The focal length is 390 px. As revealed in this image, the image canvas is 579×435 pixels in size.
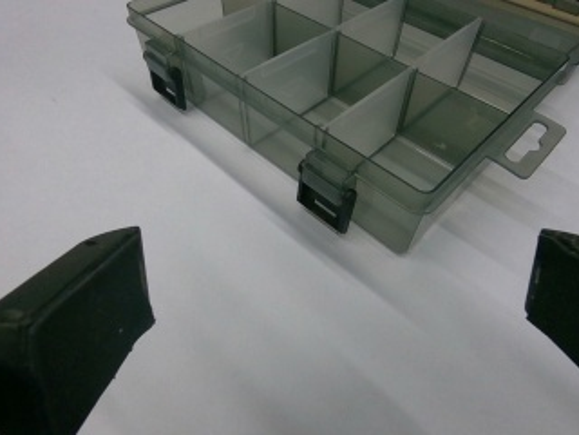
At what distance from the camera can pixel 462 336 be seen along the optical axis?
145mm

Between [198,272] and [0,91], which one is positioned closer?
[198,272]

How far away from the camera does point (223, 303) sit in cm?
15.4

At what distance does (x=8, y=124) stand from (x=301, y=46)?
0.17m

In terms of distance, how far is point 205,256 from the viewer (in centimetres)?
16.7

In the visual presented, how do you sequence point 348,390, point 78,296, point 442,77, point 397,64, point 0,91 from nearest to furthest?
1. point 78,296
2. point 348,390
3. point 397,64
4. point 442,77
5. point 0,91

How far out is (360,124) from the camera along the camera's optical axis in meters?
0.17

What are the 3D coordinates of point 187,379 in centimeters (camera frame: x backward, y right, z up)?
(-13.7, -3.5, -5.6)

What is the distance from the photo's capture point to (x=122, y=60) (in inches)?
10.17

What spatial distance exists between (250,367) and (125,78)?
0.20 meters

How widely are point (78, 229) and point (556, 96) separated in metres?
0.28

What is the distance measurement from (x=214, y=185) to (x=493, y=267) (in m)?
0.13

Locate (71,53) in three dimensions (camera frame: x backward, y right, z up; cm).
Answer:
(-26.4, -14.4, 10.9)

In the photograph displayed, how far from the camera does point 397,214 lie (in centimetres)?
14.8

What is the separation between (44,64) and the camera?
25.6 centimetres

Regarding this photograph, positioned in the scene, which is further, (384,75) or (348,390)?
(384,75)

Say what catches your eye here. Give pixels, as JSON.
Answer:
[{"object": "grey translucent compartment box", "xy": [355, 100]}]

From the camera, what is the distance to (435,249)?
0.17 meters
